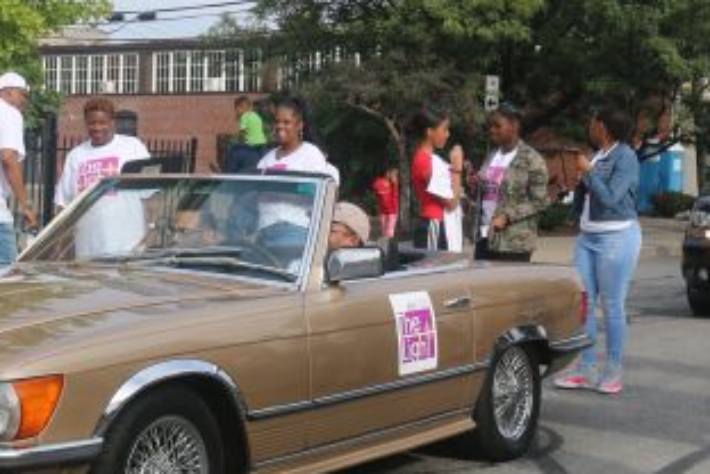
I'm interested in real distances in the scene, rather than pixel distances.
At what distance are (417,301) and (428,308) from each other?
95 mm

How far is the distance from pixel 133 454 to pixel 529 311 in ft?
9.52

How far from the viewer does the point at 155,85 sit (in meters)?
61.7

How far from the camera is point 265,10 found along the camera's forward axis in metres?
29.2

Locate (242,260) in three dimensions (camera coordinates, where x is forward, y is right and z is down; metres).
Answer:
(5.95, -0.46, 0.10)

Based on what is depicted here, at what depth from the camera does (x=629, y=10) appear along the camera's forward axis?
87.6 feet

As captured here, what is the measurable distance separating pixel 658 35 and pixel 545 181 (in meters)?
17.9

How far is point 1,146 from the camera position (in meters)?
9.73

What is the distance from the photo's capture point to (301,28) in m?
29.0

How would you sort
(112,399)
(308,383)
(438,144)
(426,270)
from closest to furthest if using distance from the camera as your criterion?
(112,399) → (308,383) → (426,270) → (438,144)

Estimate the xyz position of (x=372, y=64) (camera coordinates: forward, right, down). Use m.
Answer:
(27.13, 0.29, -3.15)

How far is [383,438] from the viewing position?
6161mm

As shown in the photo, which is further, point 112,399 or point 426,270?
point 426,270

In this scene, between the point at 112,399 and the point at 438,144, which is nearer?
the point at 112,399

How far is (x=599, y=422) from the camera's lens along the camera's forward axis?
8532 millimetres

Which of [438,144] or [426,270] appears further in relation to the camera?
[438,144]

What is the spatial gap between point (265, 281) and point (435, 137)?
6.28 meters

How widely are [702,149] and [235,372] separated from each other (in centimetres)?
2898

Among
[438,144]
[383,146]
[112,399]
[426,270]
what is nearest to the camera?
[112,399]

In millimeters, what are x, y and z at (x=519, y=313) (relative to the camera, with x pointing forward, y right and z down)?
(7189, 788, 370)

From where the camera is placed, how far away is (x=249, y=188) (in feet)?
20.6

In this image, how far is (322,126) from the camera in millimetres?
28791

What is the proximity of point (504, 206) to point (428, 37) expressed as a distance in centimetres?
1782
